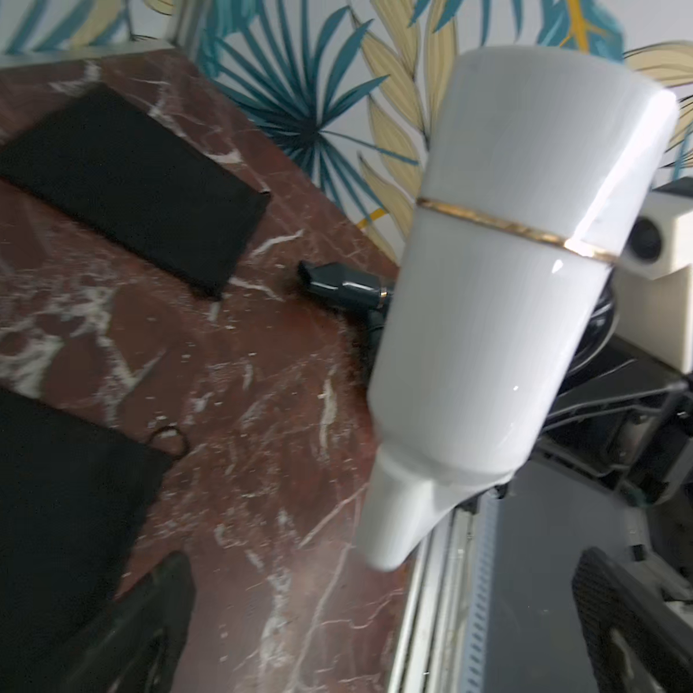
Is the white hair dryer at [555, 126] less than 16 cm from the gripper's fingertips?
=> yes
